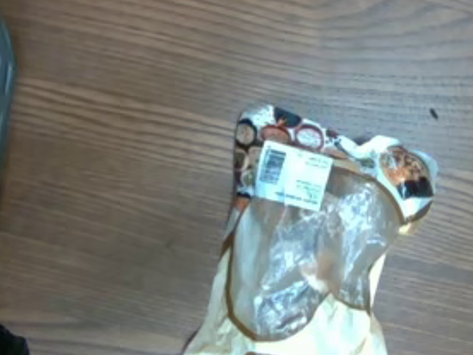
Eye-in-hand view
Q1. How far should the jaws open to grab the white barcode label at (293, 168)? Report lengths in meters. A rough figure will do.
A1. About 0.05 m.

